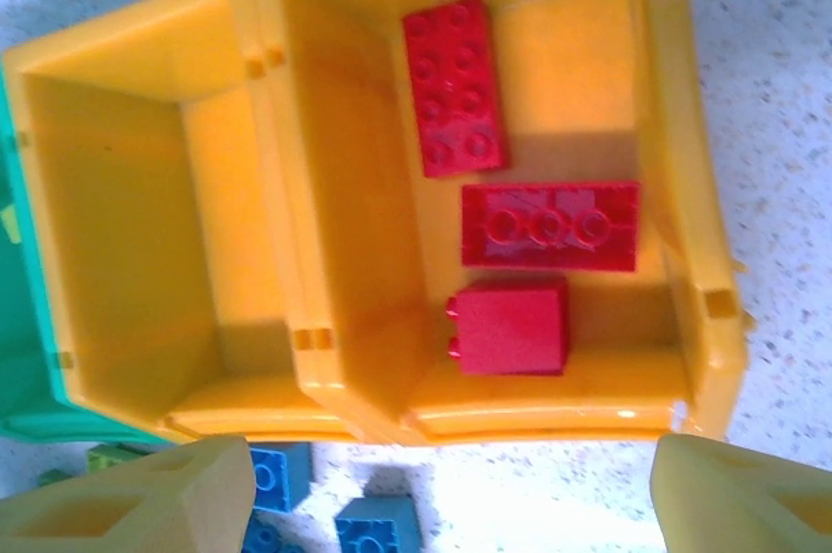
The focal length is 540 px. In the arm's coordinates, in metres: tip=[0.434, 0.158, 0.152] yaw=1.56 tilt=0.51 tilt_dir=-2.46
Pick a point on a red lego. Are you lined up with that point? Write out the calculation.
Red lego: at (448, 39)
Spot straight below the gripper: (548, 337)
Gap right in the image ~ -0.039 m
Gap up in the image ~ 0.110 m
Image right, in the arm's axes = (cos(yaw), sin(yaw)) = (cos(1.56), sin(1.56)) = (0.011, 1.000)
Image up, in the arm's axes = (-sin(yaw), cos(yaw)) = (-1.000, 0.011)
Move = gap right * image right + gap up * image up = -0.039 * (0.011, 1.000) + 0.110 * (-1.000, 0.011) = (-0.110, -0.038) m
New position = tip + move = (0.434, 0.158) + (-0.110, -0.038) = (0.324, 0.120) m
Length of the move = sqrt((-0.110)**2 + (-0.038)**2) = 0.116 m
Lined up (within 0.02 m)? 0.116 >= 0.02, so no
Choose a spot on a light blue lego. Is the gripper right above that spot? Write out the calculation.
Light blue lego: at (378, 527)
Spot straight below the gripper: (548, 337)
Gap right in the image ~ -0.081 m
Gap up in the image ~ -0.098 m
Image right, in the arm's axes = (cos(yaw), sin(yaw)) = (cos(1.56), sin(1.56)) = (0.011, 1.000)
Image up, in the arm's axes = (-sin(yaw), cos(yaw)) = (-1.000, 0.011)
Move = gap right * image right + gap up * image up = -0.081 * (0.011, 1.000) + (-0.098) * (-1.000, 0.011) = (0.097, -0.082) m
New position = tip + move = (0.434, 0.158) + (0.097, -0.082) = (0.531, 0.076) m
Length of the move = sqrt(0.097**2 + (-0.082)**2) = 0.127 m
Lined up (within 0.02 m)? 0.127 >= 0.02, so no
